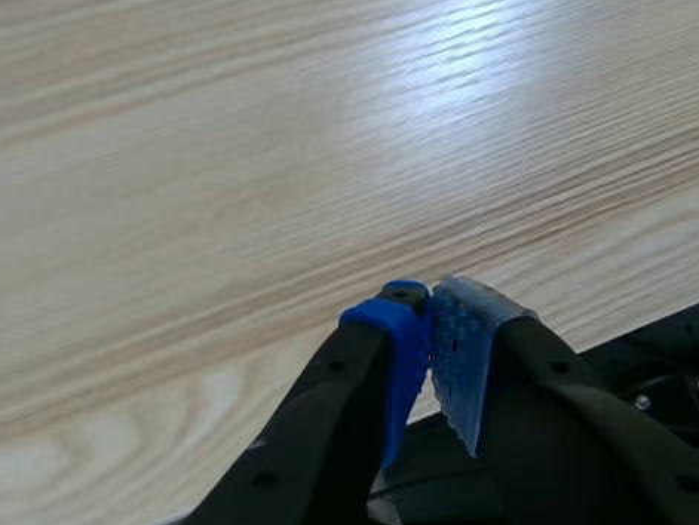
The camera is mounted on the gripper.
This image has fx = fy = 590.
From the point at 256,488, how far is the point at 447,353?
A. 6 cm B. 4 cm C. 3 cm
A.
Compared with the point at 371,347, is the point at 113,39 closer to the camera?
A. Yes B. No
B.
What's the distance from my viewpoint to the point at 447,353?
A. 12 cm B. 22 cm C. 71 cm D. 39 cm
A.
